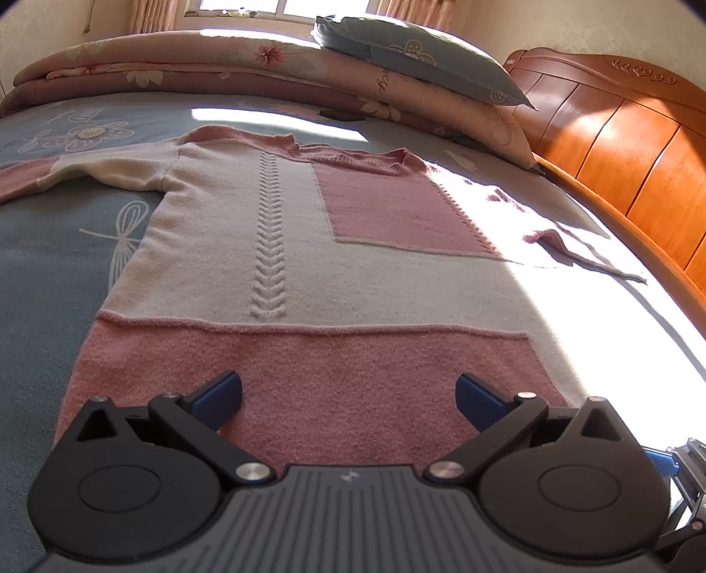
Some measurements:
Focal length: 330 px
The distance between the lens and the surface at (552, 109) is 38.1 inches.
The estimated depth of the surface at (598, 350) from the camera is 9.7 inches.
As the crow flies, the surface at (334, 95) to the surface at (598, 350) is 34.3 inches.
